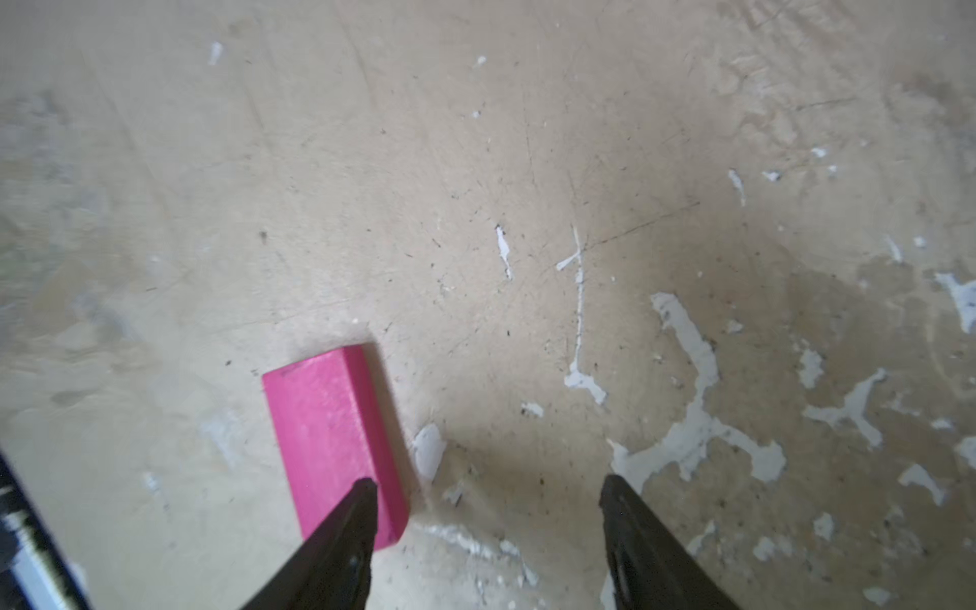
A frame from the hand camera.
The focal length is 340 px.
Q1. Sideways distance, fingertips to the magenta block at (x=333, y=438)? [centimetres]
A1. left: 4.7

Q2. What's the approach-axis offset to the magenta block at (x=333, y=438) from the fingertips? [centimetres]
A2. 1.8

